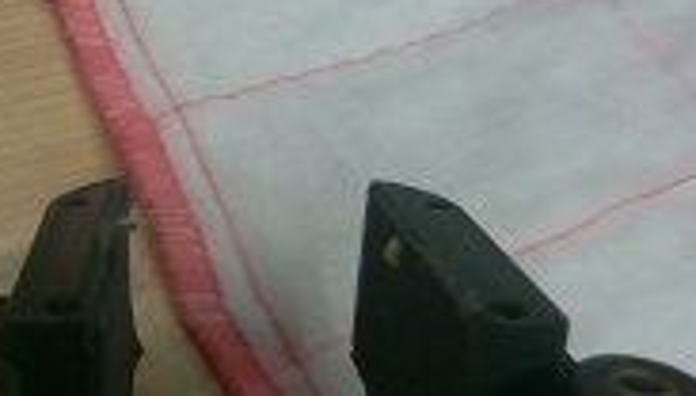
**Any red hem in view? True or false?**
True

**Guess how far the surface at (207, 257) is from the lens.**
0.12 meters

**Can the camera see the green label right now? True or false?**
False

